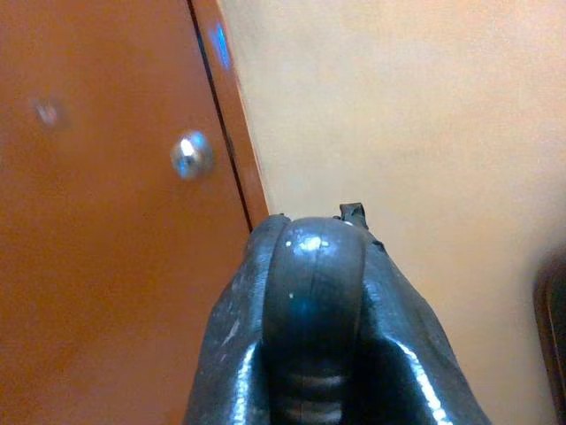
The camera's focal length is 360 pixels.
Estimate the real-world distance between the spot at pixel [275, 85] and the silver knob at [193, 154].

165mm

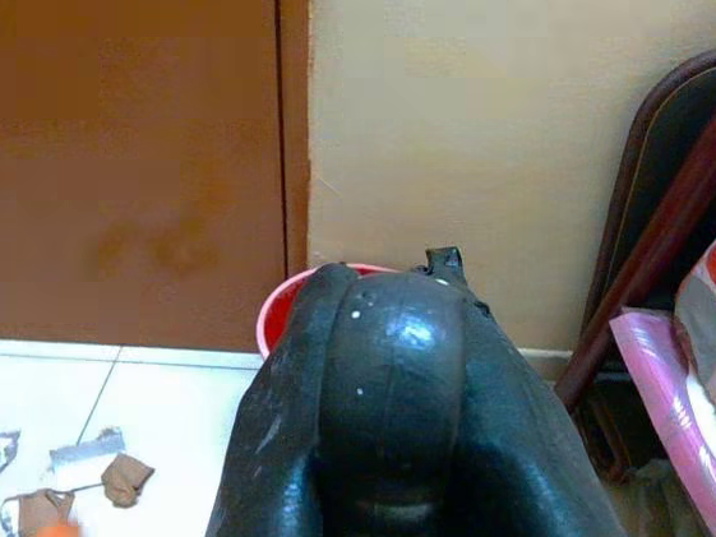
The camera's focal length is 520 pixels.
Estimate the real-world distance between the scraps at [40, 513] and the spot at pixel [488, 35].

912mm

